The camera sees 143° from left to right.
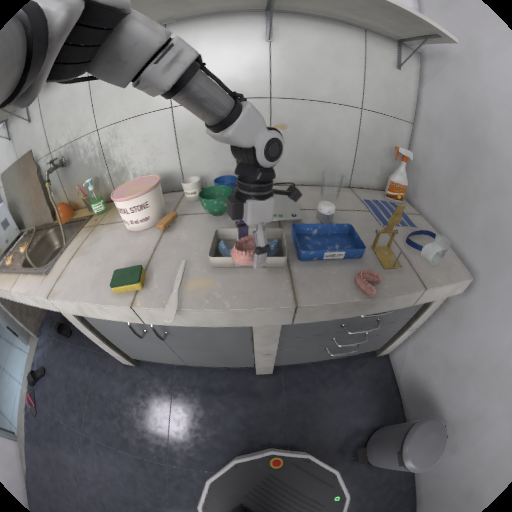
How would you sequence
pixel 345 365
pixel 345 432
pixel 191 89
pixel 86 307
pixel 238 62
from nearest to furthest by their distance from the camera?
pixel 191 89
pixel 86 307
pixel 238 62
pixel 345 432
pixel 345 365

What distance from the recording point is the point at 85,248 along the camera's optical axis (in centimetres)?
61.3

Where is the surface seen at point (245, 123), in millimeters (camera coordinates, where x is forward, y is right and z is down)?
(227, -14, -171)

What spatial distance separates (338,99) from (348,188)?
43.4 centimetres

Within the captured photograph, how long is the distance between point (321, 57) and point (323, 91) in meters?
0.15

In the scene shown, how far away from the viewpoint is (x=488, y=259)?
0.38 metres

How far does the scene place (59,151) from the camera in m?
0.64

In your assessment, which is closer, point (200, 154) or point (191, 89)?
point (191, 89)

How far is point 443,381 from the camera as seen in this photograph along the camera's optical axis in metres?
0.51

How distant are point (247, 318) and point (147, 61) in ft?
1.61

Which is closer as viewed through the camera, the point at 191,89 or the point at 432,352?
the point at 191,89

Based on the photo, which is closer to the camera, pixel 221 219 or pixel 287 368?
pixel 221 219

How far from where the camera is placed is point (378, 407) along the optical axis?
76.0cm

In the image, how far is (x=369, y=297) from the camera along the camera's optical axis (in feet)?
1.46

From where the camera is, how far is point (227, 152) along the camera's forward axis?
2.610 ft

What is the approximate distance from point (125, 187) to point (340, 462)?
1548 millimetres

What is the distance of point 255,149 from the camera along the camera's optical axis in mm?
268

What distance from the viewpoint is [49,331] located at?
1.02 m

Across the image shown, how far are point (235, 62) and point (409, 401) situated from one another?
177.5cm

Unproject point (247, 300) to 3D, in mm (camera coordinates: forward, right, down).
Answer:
(454, -19, 100)

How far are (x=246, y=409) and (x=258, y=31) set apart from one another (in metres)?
1.66

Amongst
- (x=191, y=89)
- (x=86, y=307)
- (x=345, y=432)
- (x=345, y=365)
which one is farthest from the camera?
(x=345, y=365)

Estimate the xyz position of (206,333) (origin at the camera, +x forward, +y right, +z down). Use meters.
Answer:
(0.669, -0.173, 0.270)
